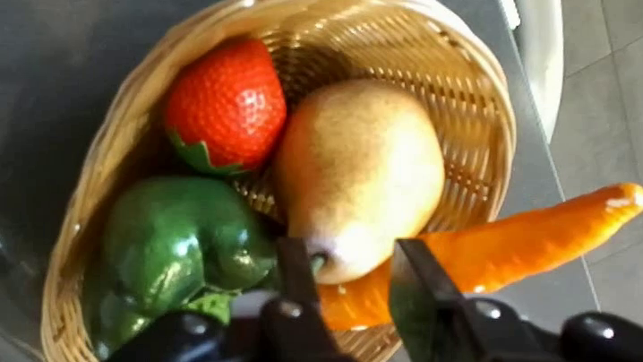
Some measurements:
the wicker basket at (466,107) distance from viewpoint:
23.9 cm
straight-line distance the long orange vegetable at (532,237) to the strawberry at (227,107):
10.2 cm
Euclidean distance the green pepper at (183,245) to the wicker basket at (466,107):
11.0 cm
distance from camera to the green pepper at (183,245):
20.3 cm
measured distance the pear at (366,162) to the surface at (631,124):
151.8 cm
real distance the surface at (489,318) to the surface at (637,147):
164.1 cm
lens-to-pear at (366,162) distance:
21.3 cm
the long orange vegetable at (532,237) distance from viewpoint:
20.8 cm
